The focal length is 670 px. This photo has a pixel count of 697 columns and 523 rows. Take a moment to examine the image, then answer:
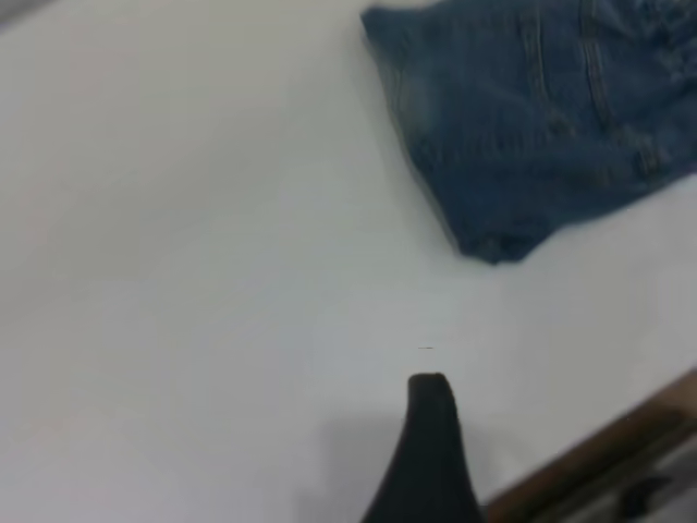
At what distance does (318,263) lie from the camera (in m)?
0.552

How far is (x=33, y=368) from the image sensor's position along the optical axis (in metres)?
0.522

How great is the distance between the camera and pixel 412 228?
0.558 meters

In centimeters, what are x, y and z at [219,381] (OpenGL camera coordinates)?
(-10.7, -8.8, -52.3)

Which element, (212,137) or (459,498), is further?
(212,137)

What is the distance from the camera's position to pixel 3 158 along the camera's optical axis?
572 mm

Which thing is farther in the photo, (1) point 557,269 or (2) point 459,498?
(1) point 557,269

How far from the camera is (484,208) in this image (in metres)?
0.524

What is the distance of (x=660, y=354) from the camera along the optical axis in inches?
21.07

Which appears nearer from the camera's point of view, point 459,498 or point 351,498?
point 459,498

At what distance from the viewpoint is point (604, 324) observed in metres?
0.541

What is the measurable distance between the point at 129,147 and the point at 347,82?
0.198 metres

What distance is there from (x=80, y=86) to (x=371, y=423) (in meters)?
0.385

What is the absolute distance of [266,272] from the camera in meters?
0.549

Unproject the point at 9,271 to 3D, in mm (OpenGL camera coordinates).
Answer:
(-282, -2, -549)

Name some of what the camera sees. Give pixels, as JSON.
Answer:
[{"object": "pants", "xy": [546, 120]}]

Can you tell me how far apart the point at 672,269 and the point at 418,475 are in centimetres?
52.8

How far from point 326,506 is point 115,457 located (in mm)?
161
